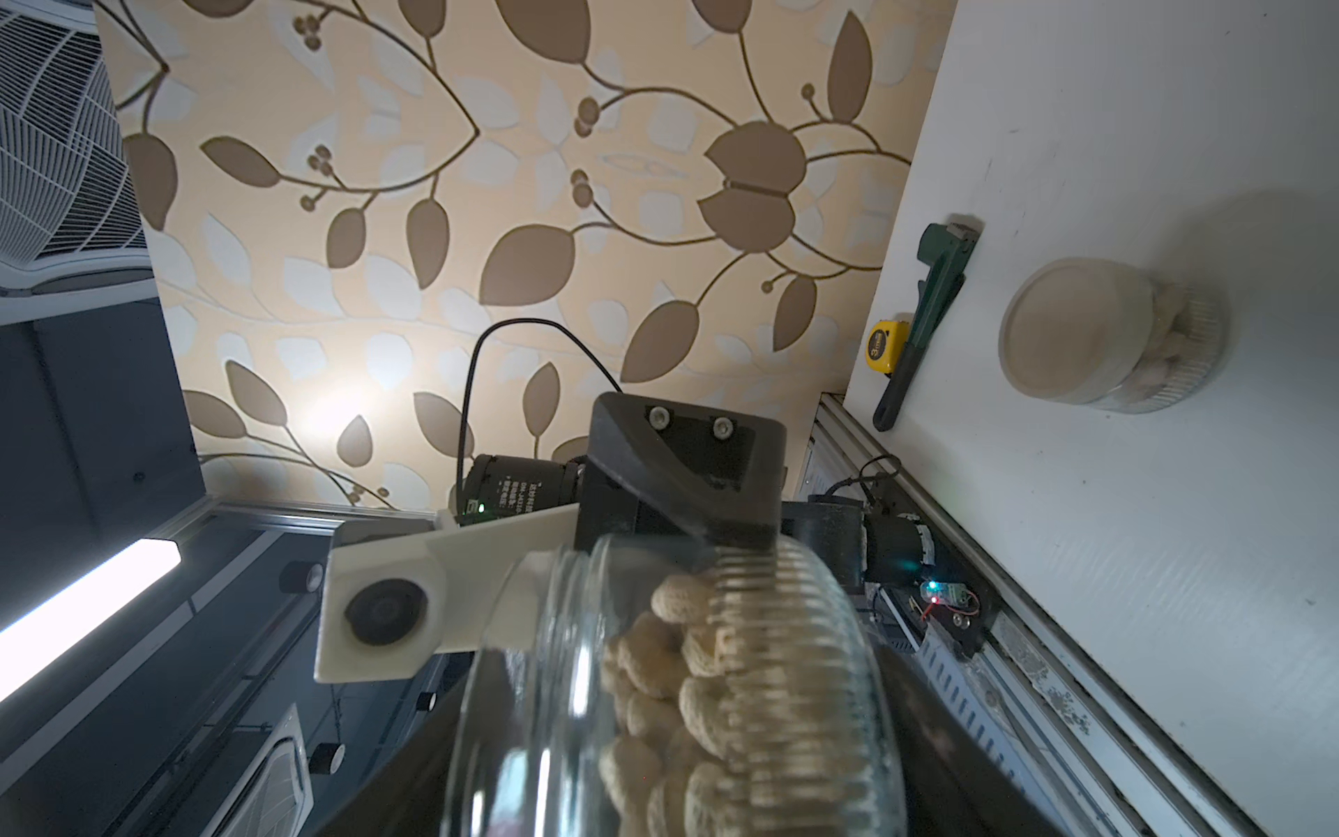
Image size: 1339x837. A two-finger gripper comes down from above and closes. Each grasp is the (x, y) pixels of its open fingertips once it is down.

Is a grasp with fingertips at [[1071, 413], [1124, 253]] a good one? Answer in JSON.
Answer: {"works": true}

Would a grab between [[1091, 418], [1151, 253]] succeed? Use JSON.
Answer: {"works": true}

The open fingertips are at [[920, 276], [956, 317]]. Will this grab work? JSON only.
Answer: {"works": true}

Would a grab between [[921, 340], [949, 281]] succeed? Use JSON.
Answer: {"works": false, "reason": "too_narrow"}

